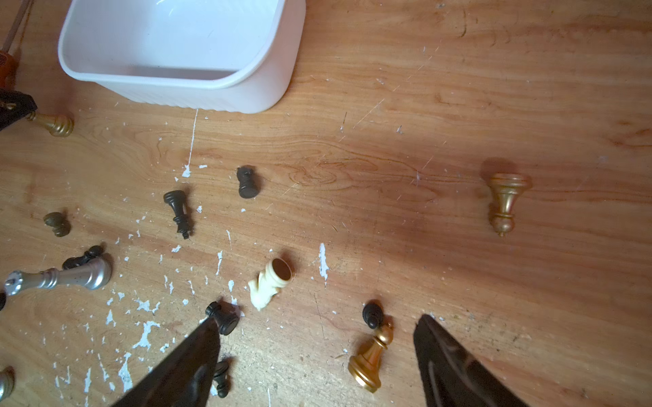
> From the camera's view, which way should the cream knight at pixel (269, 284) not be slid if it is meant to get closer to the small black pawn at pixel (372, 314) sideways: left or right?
left
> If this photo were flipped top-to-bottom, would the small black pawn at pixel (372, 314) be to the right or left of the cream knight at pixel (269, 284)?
right
